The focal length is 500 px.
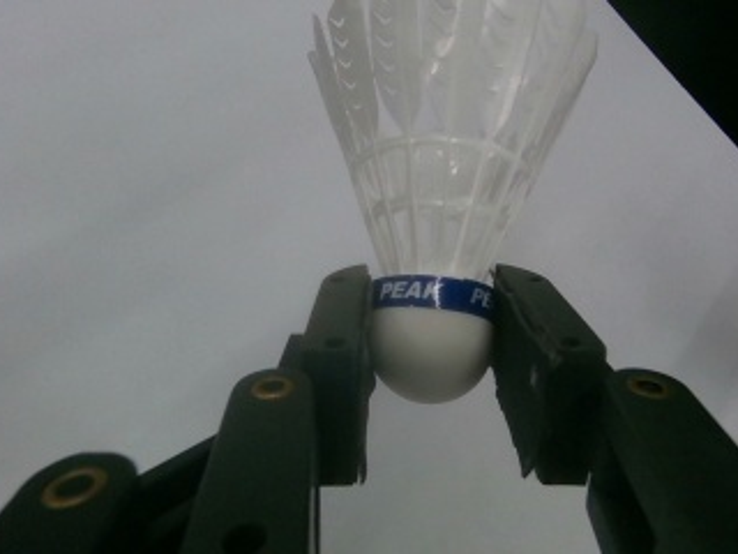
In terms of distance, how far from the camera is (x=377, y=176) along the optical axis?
0.284 feet

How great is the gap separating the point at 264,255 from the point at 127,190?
0.07 m

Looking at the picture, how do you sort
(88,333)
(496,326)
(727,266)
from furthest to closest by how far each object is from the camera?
(727,266) → (88,333) → (496,326)

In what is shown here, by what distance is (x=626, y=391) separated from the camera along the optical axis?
6.8 cm

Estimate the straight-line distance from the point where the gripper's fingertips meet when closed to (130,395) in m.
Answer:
0.14

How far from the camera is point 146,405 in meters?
0.20

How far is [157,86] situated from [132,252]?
92mm

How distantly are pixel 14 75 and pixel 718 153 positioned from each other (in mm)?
476

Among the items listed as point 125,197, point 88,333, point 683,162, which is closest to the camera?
point 88,333

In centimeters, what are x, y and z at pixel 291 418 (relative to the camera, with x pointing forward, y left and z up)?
(6.4, 1.0, -1.8)

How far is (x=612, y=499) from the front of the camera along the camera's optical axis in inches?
2.67

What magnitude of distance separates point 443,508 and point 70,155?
23.1cm

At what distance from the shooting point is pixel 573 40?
81mm

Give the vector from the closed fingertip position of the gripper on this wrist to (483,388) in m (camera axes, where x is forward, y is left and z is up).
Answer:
(0.139, -0.044, -0.050)

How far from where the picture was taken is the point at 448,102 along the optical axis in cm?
8.0

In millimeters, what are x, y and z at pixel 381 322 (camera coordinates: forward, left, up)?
(88, -2, -8)

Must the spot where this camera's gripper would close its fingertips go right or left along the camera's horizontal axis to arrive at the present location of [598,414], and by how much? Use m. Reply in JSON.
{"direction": "right", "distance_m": 0.020}

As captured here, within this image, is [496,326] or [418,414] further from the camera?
[418,414]

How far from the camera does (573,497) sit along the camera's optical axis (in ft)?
0.81

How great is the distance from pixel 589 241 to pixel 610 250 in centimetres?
1.6

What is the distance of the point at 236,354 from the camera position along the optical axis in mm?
218

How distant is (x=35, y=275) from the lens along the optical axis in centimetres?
20.4

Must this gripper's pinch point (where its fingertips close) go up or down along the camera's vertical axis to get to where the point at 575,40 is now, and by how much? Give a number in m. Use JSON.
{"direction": "up", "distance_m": 0.046}

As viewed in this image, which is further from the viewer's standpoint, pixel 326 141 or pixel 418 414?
pixel 326 141

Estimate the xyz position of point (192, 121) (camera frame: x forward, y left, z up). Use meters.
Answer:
(0.252, 0.089, 0.078)

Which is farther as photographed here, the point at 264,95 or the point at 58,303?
the point at 264,95

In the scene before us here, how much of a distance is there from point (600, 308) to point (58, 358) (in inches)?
10.99
